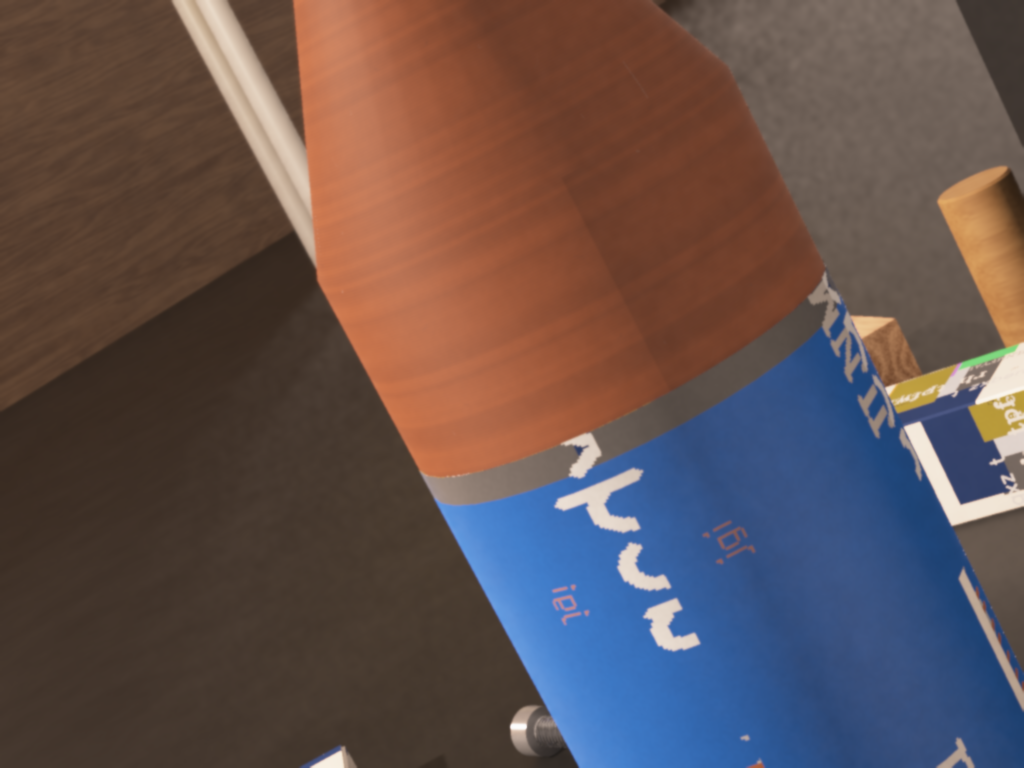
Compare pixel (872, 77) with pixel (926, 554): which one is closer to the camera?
Pixel (926, 554).
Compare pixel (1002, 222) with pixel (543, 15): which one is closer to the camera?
Pixel (543, 15).
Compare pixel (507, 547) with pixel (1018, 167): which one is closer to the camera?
Pixel (507, 547).
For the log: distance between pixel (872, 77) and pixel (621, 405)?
Around 1.444 m.
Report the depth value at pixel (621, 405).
Around 0.290 m.
